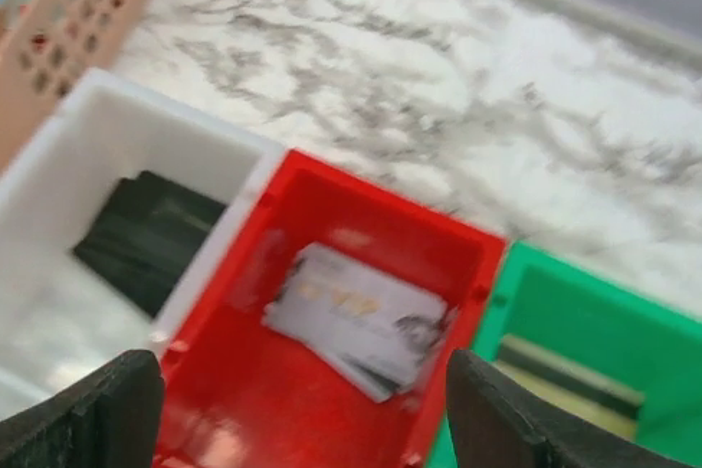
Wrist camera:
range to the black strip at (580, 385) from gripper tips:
25 centimetres
